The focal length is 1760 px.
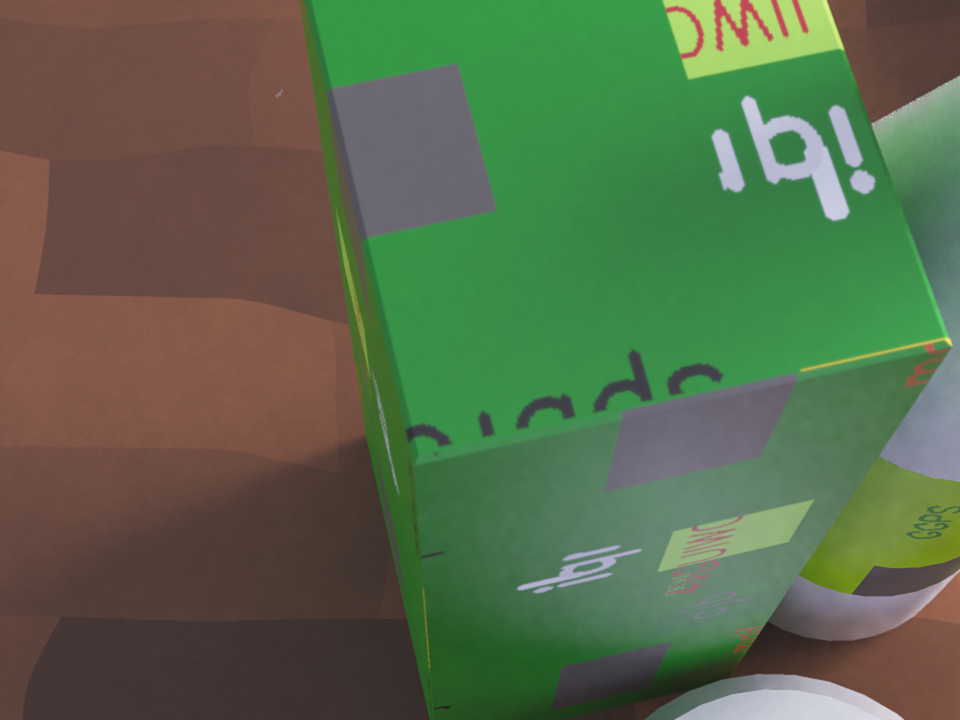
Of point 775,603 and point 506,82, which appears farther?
point 775,603

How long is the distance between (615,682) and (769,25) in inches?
6.85

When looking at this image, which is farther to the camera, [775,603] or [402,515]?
[775,603]

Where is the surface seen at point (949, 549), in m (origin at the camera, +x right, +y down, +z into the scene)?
(0.088, 0.036, 0.331)

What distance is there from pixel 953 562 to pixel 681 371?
15.6 cm

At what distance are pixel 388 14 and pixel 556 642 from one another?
0.428ft

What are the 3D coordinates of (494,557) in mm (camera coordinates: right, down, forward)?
(2, 28, 251)

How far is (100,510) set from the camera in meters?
0.407

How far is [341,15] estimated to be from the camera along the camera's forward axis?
0.748 feet

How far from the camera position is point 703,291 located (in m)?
0.214

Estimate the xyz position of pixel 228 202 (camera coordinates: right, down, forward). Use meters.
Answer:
(-0.062, -0.039, 0.437)

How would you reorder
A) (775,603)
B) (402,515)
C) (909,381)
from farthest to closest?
(775,603)
(402,515)
(909,381)

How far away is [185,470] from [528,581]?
16.2cm

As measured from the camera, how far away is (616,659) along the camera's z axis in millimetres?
341

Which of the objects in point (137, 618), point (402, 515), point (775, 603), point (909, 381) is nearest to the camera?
point (909, 381)

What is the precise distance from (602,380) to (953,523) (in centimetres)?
12.7

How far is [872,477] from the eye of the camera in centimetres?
30.1

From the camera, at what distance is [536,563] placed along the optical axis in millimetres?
260

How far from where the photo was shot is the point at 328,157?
26.6 centimetres

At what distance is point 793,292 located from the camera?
214 mm

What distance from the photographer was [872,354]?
21.1 centimetres
